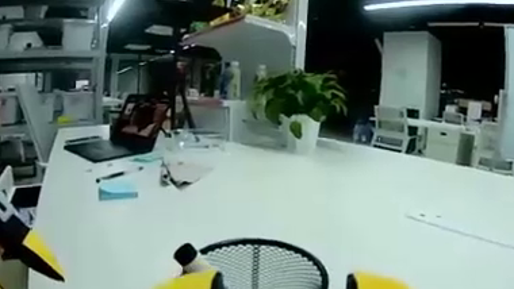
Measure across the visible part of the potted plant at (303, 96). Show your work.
Actual size: about 26.5 cm
Edges: (276, 125), (326, 73)
Size in the image = sqrt((326 - 276)^2 + (125 - 73)^2) = 72 px
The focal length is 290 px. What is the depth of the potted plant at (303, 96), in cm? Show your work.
Depth = focal length * actual size / size in the image = 290 * 26.5 / 72 = 106.7 cm
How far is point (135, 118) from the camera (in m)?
0.98
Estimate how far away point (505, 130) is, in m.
0.95
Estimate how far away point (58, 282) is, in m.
0.21
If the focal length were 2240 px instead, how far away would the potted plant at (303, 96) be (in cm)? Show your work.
Depth = focal length * actual size / size in the image = 2240 * 26.5 / 72 = 824.4 cm
